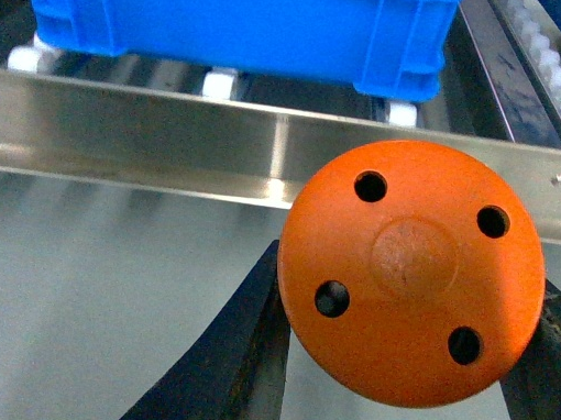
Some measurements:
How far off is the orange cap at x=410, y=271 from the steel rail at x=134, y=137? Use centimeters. 26.6 cm.
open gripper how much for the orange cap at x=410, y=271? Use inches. 1.7 in.
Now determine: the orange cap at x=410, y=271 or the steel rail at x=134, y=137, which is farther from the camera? The steel rail.
